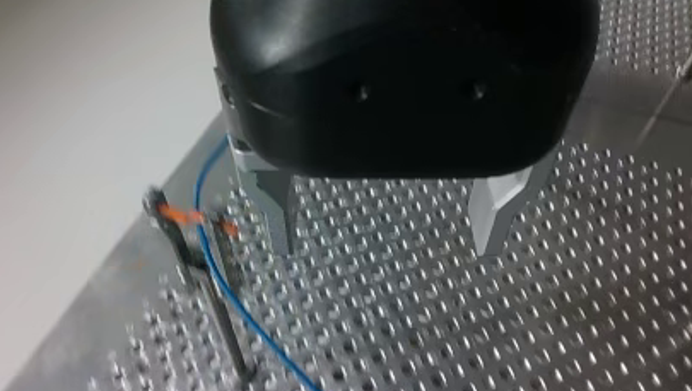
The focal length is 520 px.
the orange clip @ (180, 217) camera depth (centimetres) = 21.0
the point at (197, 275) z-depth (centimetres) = 24.3
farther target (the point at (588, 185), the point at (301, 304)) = point at (588, 185)
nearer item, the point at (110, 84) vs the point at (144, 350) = point at (144, 350)
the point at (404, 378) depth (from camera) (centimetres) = 32.9
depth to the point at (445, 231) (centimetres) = 40.6
